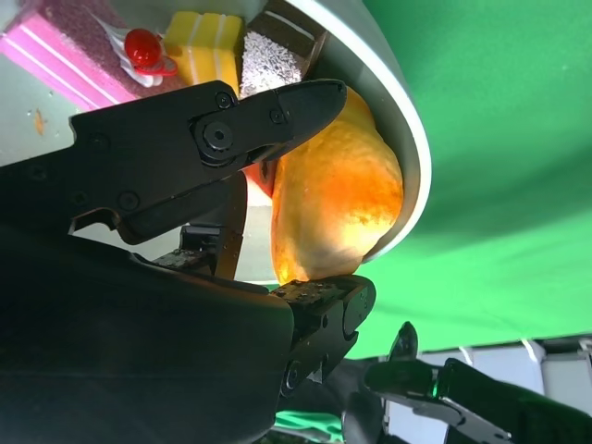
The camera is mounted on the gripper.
pixel (398, 42) distance from viewpoint (millimetres) = 167
pixel (190, 157)-pixel (405, 305) closer to camera = pixel (190, 157)
pixel (439, 41) z distance from camera (millimetres) = 163
distance from camera to pixel (511, 362) (millimetres) = 1728
